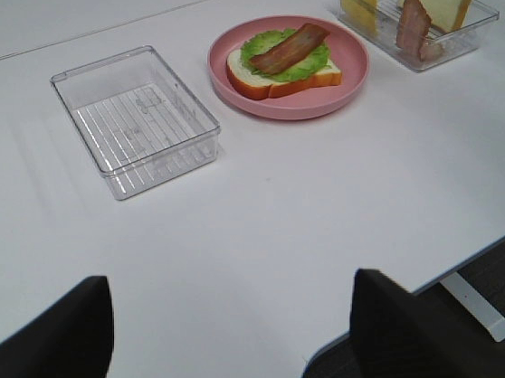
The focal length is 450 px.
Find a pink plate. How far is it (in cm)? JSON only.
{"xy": [313, 102], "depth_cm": 56.3}
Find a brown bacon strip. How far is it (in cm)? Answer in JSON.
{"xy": [293, 50], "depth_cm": 58.8}
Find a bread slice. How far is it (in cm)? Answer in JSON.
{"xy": [257, 88], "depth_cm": 55.7}
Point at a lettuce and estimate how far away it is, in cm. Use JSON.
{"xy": [267, 39], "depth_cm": 61.7}
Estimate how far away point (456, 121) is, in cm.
54.0
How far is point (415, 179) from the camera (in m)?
0.48
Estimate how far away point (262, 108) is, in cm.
53.3
